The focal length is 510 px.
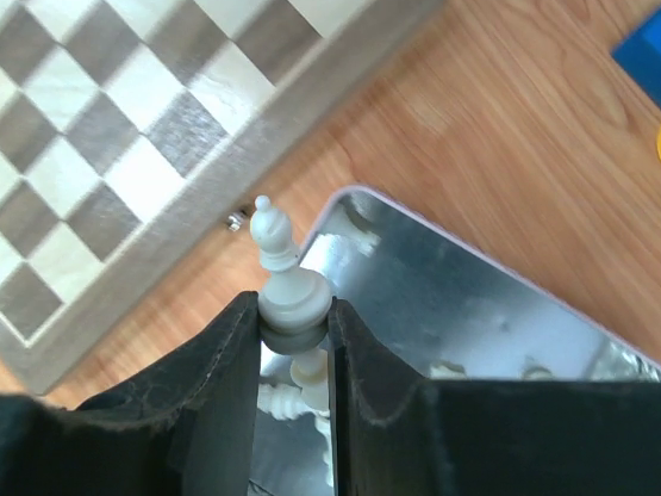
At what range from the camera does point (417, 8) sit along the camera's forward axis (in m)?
0.22

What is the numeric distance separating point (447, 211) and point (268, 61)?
0.11m

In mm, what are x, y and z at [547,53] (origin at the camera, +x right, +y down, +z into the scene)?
(102, -92, 243)

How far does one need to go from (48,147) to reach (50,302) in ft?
0.26

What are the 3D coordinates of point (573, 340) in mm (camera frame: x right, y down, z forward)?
(119, 45, 254)

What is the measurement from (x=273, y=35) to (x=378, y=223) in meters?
0.10

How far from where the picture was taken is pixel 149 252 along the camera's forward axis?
0.820ft

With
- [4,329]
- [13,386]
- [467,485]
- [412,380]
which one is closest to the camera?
[467,485]

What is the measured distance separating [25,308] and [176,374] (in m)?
0.22

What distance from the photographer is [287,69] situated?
232 mm

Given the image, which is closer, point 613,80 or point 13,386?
point 613,80

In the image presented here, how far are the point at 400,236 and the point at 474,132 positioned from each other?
0.06 meters

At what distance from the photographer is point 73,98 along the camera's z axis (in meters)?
0.24

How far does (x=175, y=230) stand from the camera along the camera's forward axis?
24.7 centimetres

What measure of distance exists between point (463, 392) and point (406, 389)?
1.92 inches

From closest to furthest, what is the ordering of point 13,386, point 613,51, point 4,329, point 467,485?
point 467,485 < point 613,51 < point 4,329 < point 13,386

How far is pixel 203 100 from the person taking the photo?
0.24 meters

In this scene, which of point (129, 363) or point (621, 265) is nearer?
point (621, 265)

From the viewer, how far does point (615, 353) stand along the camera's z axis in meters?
0.25

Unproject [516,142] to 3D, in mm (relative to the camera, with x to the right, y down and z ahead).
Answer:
(90, -51, 249)

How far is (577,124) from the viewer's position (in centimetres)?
24.6

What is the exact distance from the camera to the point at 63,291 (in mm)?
257

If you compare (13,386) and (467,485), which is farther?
(13,386)
